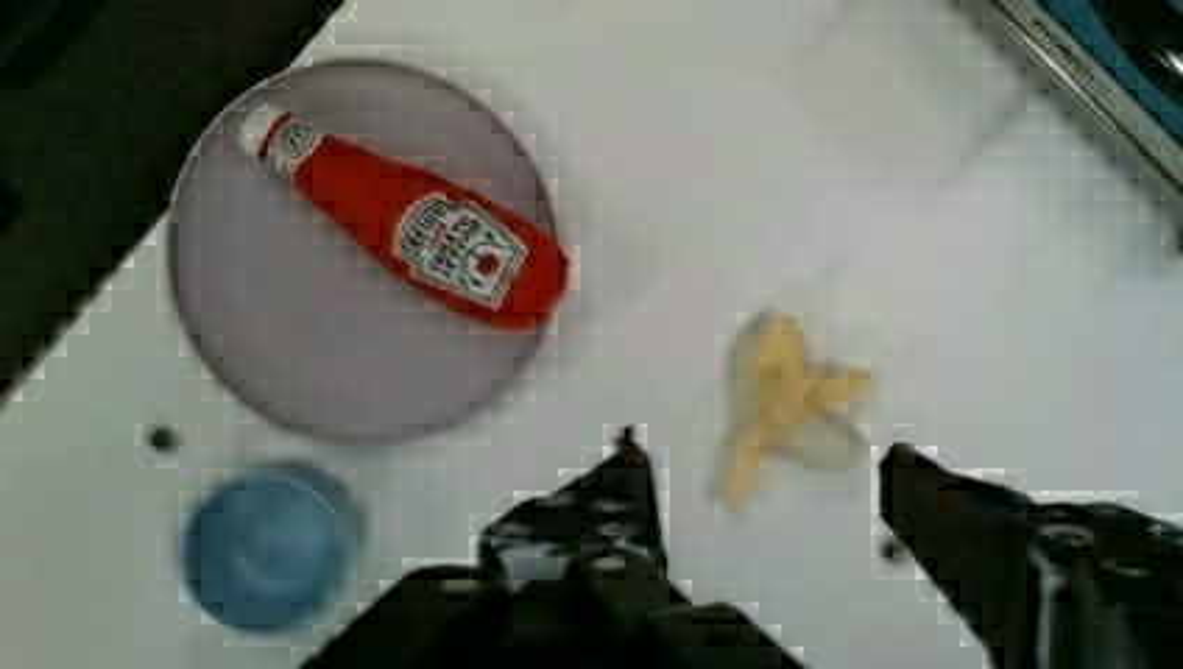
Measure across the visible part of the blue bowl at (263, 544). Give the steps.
Actual size: about 10.1 cm
Opposite edges: (272, 466), (272, 631)
Size in pixels = 631 - 466 = 165 px
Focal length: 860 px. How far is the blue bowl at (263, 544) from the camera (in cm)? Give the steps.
Distance from the camera = focal length * actual size / size in pixels = 860 * 10.1 / 165 = 52.6 cm
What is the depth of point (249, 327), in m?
0.549
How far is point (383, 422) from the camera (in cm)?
55.5
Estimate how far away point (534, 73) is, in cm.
56.7
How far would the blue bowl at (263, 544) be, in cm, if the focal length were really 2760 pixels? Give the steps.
Distance from the camera = focal length * actual size / size in pixels = 2760 * 10.1 / 165 = 168.9 cm
